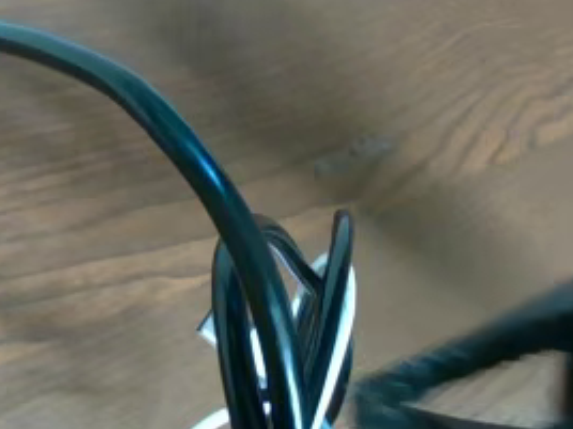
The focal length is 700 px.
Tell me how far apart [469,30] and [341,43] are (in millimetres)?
163

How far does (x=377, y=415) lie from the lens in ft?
0.63

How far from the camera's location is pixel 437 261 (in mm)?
517

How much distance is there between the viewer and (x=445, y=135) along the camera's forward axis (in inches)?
22.24

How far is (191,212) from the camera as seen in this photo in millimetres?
409

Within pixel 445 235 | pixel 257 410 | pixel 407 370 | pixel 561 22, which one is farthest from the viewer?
pixel 561 22

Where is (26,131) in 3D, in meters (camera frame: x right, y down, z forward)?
(-0.137, -0.044, 0.367)

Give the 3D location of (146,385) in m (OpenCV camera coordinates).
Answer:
(-0.074, 0.090, 0.364)

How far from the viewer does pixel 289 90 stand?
482 mm

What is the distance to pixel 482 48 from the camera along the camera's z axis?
2.068 feet

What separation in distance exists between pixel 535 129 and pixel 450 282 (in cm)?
21.0

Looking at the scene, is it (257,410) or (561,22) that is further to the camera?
(561,22)

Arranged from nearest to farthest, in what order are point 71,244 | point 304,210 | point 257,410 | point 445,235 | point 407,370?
point 257,410, point 407,370, point 71,244, point 304,210, point 445,235

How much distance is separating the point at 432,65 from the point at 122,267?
0.33m

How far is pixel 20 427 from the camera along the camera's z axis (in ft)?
1.06

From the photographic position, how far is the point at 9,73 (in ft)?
1.22

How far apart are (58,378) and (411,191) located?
293 millimetres

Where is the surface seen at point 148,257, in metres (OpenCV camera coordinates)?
(-0.076, 0.024, 0.385)

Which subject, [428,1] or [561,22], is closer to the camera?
[428,1]

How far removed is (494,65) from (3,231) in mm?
461

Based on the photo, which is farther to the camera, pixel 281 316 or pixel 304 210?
pixel 304 210

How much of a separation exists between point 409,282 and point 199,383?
18.1 cm

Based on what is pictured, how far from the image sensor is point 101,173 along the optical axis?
1.260ft
